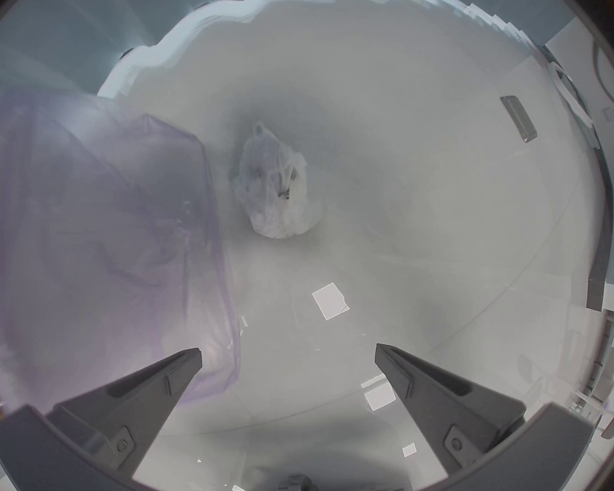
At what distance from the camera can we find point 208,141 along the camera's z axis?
0.748 ft

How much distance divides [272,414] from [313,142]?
0.403 metres

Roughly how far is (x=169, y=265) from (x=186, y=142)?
18.1 cm

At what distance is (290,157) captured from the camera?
6.40 inches

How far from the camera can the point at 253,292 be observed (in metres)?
0.228

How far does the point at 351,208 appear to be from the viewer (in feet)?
0.764

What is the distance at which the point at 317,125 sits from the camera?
0.233m

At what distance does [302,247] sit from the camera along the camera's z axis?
0.230 m

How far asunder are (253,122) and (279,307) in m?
0.251

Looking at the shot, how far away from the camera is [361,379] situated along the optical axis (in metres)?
0.231

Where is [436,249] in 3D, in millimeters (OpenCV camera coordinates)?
(181, 3, 237)

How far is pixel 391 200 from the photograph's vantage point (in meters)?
0.235

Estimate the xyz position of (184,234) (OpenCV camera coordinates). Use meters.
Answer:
(-0.155, -0.017, 0.212)

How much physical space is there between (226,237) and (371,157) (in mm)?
215

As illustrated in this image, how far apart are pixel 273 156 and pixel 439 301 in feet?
0.923

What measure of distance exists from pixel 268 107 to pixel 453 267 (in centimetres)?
34.7

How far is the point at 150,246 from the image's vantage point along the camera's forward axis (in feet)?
0.668

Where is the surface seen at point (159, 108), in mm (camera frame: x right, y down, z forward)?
(-245, -244, 226)
